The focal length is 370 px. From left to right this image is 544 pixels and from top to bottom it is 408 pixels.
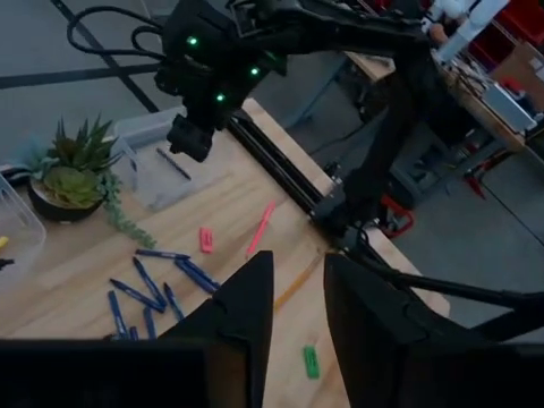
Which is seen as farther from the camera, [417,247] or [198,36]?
[417,247]

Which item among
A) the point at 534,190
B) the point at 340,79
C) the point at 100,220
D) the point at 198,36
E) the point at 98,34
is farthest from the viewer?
the point at 534,190

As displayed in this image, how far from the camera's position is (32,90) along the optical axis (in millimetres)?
1745

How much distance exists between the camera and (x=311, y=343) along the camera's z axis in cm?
63.3

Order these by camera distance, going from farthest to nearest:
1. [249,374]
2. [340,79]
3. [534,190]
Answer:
1. [534,190]
2. [340,79]
3. [249,374]

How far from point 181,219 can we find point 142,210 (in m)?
0.069

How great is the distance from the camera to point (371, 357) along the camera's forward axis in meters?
0.071

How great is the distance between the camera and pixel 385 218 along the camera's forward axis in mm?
2534

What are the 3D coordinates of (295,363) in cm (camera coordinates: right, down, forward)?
(3.8, 25.9, 59.4)

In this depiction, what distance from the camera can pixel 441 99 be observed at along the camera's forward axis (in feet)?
1.782

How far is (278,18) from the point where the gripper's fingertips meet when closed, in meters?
0.381

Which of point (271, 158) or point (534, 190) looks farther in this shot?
point (534, 190)

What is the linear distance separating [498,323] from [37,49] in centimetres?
232.4

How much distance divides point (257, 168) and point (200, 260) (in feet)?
1.006

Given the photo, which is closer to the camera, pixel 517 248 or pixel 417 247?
pixel 417 247

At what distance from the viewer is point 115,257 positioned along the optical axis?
0.528 metres

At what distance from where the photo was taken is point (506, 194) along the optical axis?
4.737 metres

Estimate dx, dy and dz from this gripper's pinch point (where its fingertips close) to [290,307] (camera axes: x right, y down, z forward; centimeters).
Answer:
(2.4, 16.6, 54.6)

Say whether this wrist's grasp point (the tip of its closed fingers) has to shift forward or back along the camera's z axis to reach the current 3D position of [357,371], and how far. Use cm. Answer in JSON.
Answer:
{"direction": "back", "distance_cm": 3.1}

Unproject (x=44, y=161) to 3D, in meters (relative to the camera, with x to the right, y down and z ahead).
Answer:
(-0.288, -0.054, 0.459)

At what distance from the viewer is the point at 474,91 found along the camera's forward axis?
2.081m

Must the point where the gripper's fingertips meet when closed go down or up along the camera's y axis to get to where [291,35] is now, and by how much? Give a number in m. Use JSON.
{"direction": "up", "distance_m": 0.209}

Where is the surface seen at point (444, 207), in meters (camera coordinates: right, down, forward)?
(1.687, 0.039, 3.584)

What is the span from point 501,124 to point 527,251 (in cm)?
287.0

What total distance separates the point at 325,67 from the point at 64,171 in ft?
12.521

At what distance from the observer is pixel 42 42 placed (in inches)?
77.50

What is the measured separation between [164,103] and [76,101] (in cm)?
52.6
